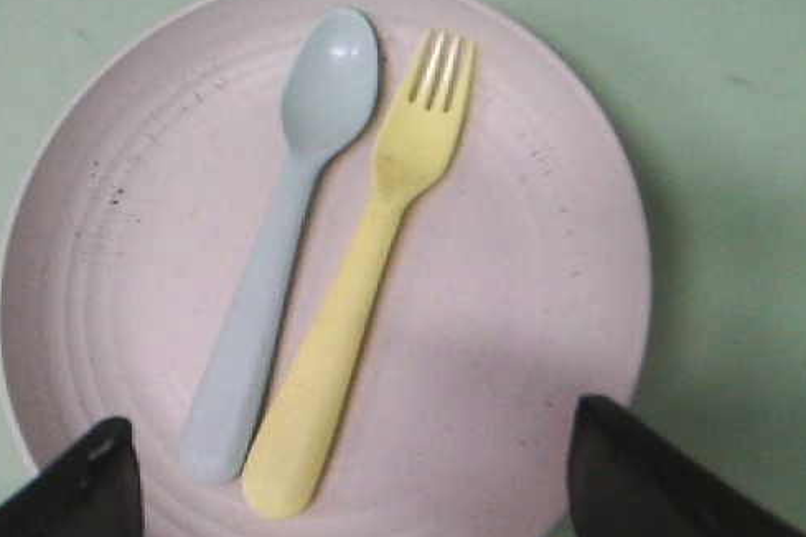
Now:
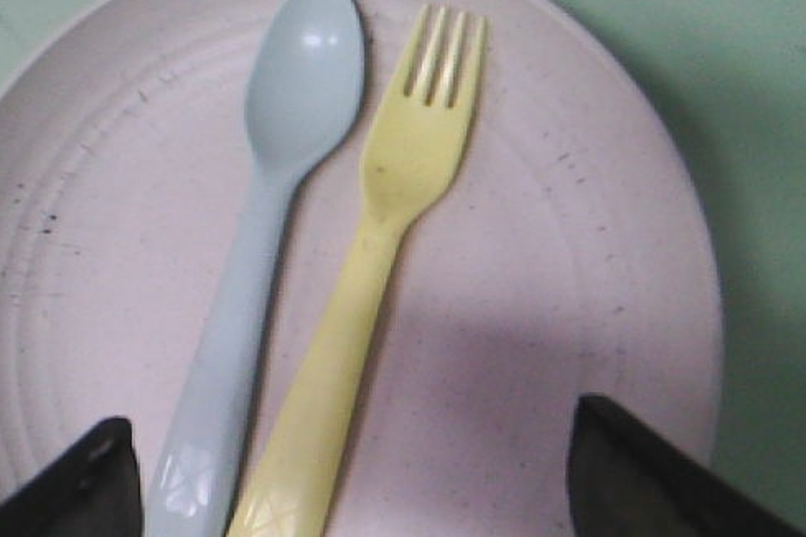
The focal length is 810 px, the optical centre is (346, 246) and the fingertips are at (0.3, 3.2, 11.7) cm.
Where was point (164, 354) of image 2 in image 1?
[205, 303]
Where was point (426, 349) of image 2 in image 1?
[419, 304]
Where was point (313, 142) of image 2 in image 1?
[335, 136]
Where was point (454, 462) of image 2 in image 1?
[439, 394]
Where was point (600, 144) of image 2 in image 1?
[563, 142]
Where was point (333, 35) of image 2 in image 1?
[354, 52]
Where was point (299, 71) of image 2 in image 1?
[325, 81]
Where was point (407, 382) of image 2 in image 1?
[403, 329]
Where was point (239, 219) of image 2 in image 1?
[272, 197]
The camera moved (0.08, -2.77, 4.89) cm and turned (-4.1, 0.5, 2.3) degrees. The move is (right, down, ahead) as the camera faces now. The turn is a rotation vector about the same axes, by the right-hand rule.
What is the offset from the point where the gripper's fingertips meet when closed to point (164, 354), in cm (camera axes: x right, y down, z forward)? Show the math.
In image 1: (205, 303)
Lens distortion: small
Without the rotation = (205, 303) rotated by (4.1, -0.5, -2.3) degrees = (199, 251)
Parallax in y = 251 - 354 = -103 px
Pixels from centre = 251 - 246 = 5 px
Depth = (focal length * move down - pixels from centre * move ahead) / parallax = (810 * (-2.77) - 5 * 4.89) / (-103) = (-2243.7 - 24.45) / (-103) = -2268.15 / (-103) = 22.0 cm
Right of the camera = (x - centre x) * depth / focal length = (164 - 346) * 22.0 / 810 = -4.9 cm
Down from the camera = (y - centre y) * depth / focal length = (354 - 246) * 22.0 / 810 = 2.9 cm
Offset = (right, down, depth) - fingertips = (-4.9, 2.9, 22.0) - (0.3, 3.2, 11.7) = (-5.2, -0.3, 10.3) cm
Would the fingertips close on that exact spot? no
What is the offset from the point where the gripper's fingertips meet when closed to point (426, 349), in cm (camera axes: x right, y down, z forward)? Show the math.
In image 1: (419, 304)
Lens distortion: small
Without the rotation = (419, 304) rotated by (4.1, -0.5, -2.3) degrees = (413, 243)
Parallax in y = 243 - 349 = -106 px
Pixels from centre = 243 - 246 = -3 px
Depth = (focal length * move down - pixels from centre * move ahead) / parallax = (810 * (-2.77) - (-3) * 4.89) / (-106) = (-2243.7 - (-14.67)) / (-106) = -2229.03 / (-106) = 21.0 cm
Right of the camera = (x - centre x) * depth / focal length = (426 - 346) * 21.0 / 810 = 2.1 cm
Down from the camera = (y - centre y) * depth / focal length = (349 - 246) * 21.0 / 810 = 2.7 cm
Offset = (right, down, depth) - fingertips = (2.1, 2.7, 21.0) - (0.3, 3.2, 11.7) = (1.8, -0.5, 9.3) cm
Would the fingertips close on that exact spot? no
